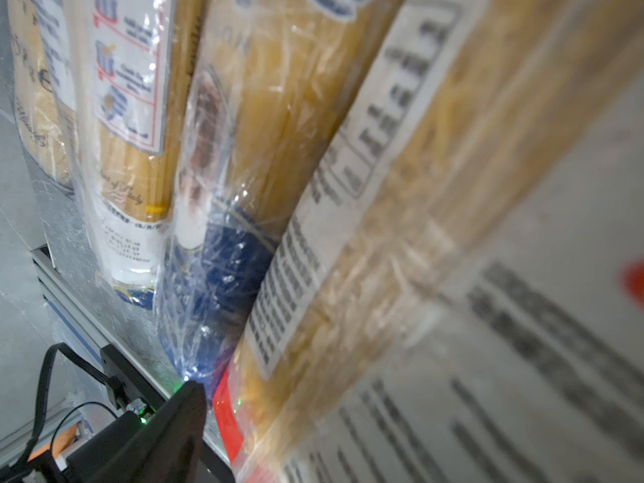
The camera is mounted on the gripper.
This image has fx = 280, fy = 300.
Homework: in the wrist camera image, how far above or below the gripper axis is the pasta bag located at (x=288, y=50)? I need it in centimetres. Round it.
up by 9 centimetres
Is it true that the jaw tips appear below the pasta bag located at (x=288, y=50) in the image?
yes
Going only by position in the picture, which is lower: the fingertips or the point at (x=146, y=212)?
the fingertips
